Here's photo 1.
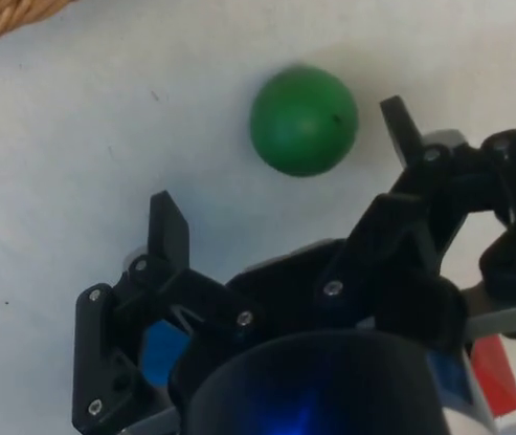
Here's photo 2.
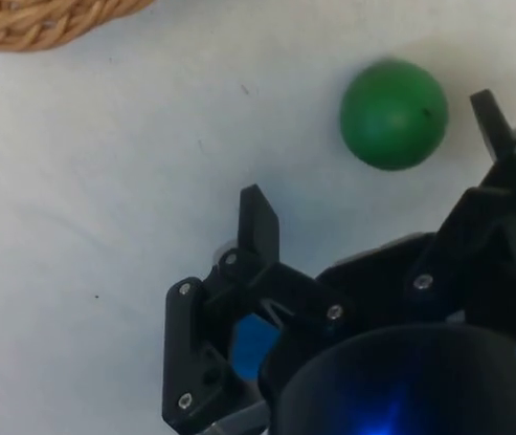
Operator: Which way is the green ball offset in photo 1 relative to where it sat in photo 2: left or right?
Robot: left
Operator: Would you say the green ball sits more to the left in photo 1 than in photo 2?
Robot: yes
